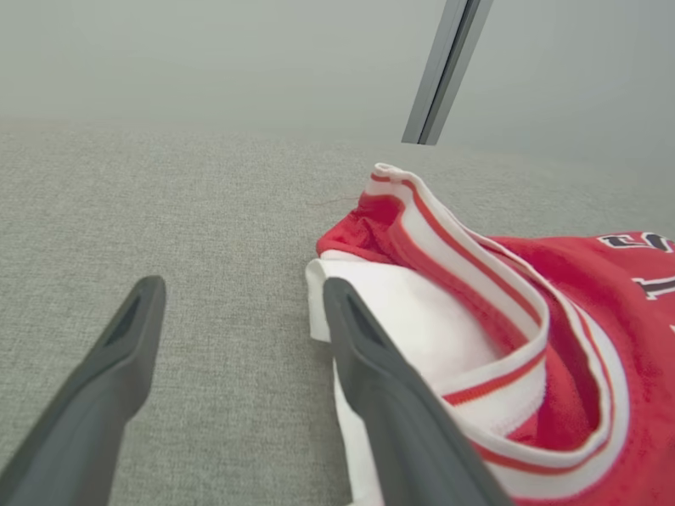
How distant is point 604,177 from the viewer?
0.412m

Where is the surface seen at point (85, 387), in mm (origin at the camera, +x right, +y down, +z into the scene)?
(-43, 24, 66)

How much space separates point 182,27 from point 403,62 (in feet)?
1.103

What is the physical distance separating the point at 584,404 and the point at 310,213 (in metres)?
0.174

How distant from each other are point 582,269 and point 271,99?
567 millimetres

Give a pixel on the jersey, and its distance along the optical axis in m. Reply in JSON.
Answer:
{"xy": [605, 367], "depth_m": 0.167}

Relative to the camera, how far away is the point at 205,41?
0.603 m

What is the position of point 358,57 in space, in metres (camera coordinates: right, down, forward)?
(0.031, -0.296, 0.651)

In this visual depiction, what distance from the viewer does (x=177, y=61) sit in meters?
0.612

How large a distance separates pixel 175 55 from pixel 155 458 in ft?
2.063

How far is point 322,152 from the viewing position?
371mm

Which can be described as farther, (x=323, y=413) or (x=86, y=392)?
(x=323, y=413)

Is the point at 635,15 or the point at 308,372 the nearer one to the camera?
the point at 308,372

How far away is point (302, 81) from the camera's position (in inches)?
25.94

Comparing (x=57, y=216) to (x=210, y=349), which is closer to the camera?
(x=210, y=349)

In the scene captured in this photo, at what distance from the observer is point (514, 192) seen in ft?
1.158

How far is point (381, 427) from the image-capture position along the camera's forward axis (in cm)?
7.3

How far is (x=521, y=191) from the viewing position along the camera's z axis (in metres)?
0.358
